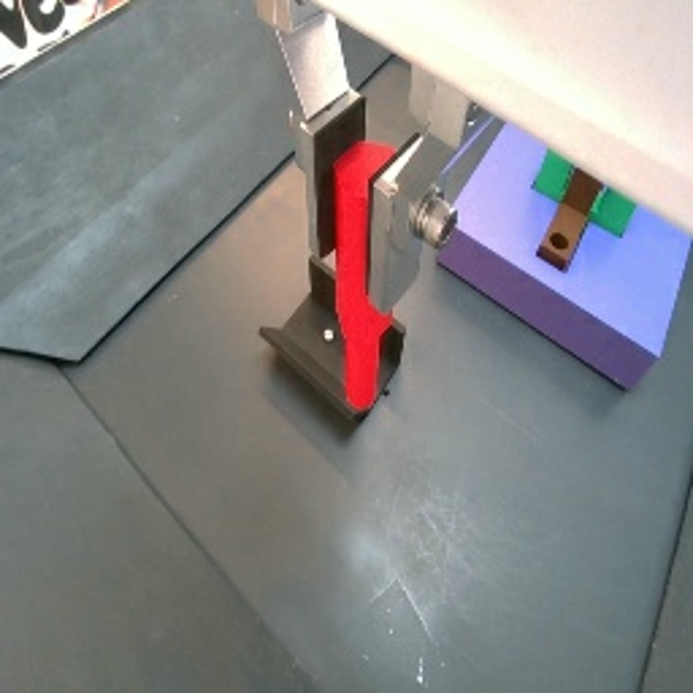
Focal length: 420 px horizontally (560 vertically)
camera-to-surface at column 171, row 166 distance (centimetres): 50.5
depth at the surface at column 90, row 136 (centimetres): 45.8
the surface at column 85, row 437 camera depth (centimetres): 38.7
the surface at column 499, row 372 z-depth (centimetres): 44.8
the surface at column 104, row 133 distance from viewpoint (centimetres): 46.5
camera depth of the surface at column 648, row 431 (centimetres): 41.9
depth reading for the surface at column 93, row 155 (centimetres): 45.9
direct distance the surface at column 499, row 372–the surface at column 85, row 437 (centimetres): 41.2
